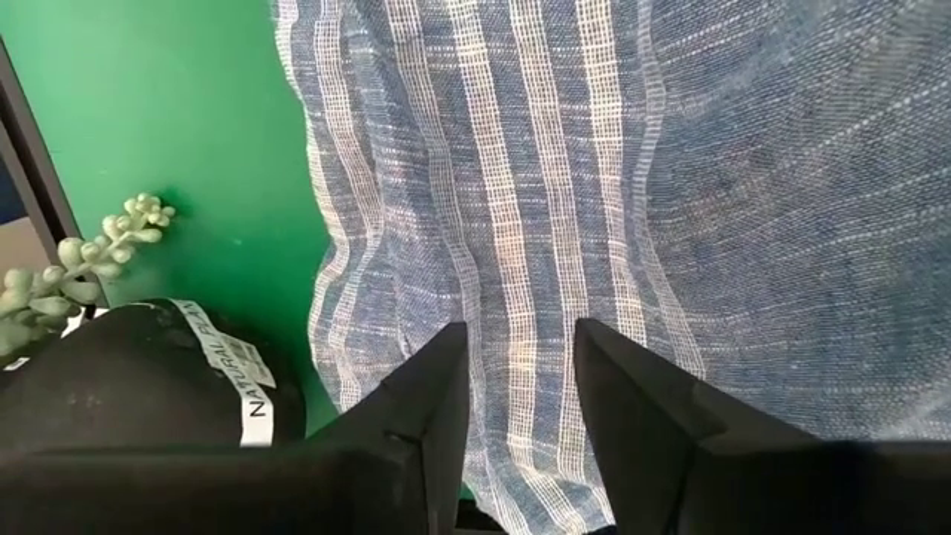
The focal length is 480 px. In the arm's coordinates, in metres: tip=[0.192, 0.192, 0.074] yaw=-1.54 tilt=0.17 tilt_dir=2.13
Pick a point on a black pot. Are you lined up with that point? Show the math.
Black pot: pixel (134, 394)
Spot straight below the gripper: (534, 233)
Offset right in the picture ~ -0.112 m
Offset up in the picture ~ -0.030 m
Picture right, in the arm's axes = (cos(yaw), sin(yaw)) = (cos(-1.54), sin(-1.54)) = (0.031, -1.000)
Picture up, in the arm's axes = (-sin(yaw), cos(yaw)) = (1.000, 0.031)
Move = offset right * picture right + offset up * picture up = -0.112 * (0.031, -1.000) + (-0.030) * (1.000, 0.031) = (-0.033, 0.111) m
Goal = tip + move = (0.192, 0.192) + (-0.033, 0.111) = (0.159, 0.303) m
Length of the move = sqrt((-0.033)**2 + 0.111**2) = 0.116 m
Lined up (within 0.02 m)? 0.116 >= 0.02, so no
